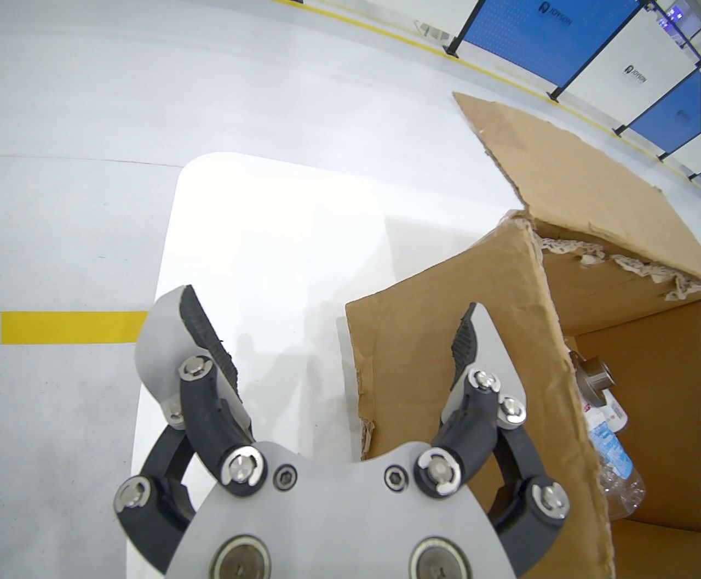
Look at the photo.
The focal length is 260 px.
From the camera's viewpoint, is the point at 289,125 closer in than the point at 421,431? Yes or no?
No.
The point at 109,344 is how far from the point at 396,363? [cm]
Approximately 90.9 cm.
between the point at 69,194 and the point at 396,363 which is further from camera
The point at 69,194.
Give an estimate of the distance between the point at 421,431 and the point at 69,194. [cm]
Approximately 127.4 cm.
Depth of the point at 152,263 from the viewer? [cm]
Approximately 84.9 cm.
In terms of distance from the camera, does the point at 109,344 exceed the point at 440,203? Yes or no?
Yes.
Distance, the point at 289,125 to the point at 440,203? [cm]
Approximately 122.2 cm.
